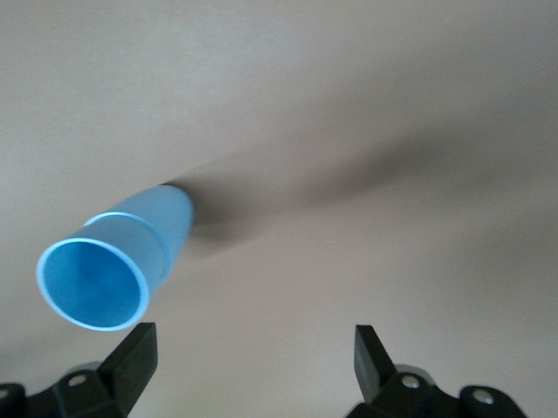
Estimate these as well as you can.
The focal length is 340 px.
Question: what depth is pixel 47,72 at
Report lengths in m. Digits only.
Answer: 0.33

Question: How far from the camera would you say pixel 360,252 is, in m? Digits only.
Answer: 0.38

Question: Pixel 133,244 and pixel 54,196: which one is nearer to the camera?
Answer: pixel 133,244

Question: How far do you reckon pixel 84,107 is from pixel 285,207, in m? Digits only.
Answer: 0.23

